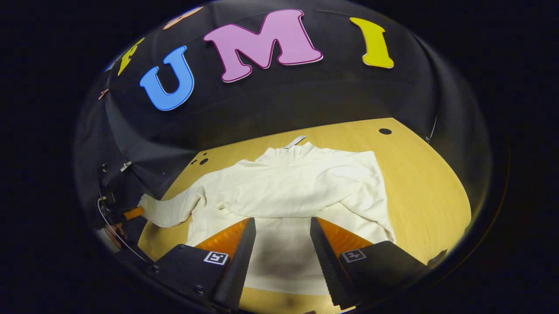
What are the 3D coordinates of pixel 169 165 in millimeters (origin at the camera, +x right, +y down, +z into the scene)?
(-687, 33, 667)

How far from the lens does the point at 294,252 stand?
0.20 metres

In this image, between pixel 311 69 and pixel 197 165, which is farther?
pixel 197 165

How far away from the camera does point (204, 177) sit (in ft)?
1.70

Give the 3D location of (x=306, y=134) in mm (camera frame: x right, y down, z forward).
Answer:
(113, -125, 582)

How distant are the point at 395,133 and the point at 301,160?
1.366 ft

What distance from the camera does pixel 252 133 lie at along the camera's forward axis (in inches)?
25.21

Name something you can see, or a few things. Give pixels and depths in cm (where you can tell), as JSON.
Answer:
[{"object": "cream long-sleeved fleece garment", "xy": [288, 192], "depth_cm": 33.8}, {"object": "small white tag", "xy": [295, 141], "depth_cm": 55.5}, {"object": "light wooden bench", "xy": [419, 174]}]

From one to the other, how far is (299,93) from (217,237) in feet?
1.75

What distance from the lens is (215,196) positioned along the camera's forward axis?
404mm

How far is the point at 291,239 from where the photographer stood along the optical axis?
23.0cm

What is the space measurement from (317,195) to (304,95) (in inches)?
16.01

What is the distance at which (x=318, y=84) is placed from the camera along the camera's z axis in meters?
0.43

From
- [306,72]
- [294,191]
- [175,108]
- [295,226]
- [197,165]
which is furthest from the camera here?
[197,165]

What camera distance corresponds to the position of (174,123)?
21.26 inches

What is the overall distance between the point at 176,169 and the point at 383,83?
3.951 feet

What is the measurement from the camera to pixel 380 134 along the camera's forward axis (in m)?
0.43

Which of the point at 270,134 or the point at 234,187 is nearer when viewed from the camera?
the point at 234,187
